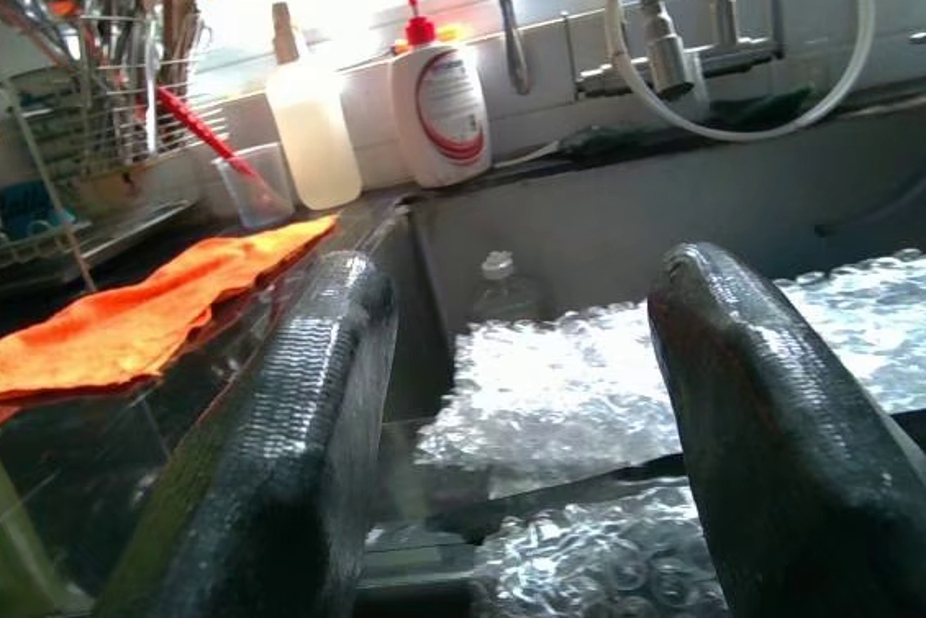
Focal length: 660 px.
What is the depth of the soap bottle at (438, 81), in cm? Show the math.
Physical span ≈ 8.5 cm
Edges: (394, 91), (478, 74)
Span in the image = √((478 - 394)² + (91 - 74)²) = 86 px
Distance = focal length · physical span / span in the image = 660 · 8.5 / 86 = 65.2 cm
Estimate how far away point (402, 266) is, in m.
0.59
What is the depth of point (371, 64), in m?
0.68
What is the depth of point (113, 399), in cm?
33.4
